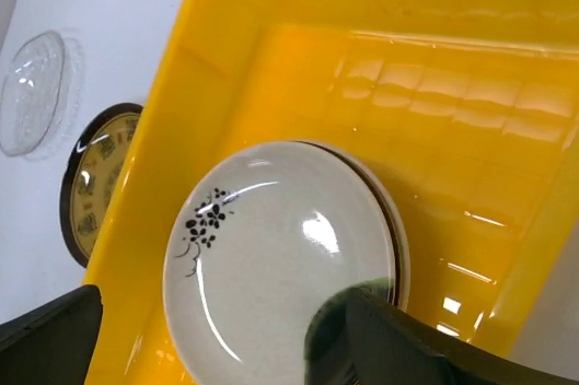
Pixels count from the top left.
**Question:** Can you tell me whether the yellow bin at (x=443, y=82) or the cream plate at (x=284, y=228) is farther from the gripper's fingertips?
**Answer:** the yellow bin

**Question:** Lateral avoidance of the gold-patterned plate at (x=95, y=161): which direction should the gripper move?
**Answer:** right

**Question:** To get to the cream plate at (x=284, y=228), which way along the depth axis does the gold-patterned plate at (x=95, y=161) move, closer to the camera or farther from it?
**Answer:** closer

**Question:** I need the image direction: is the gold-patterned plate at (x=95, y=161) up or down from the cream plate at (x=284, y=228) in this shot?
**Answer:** up

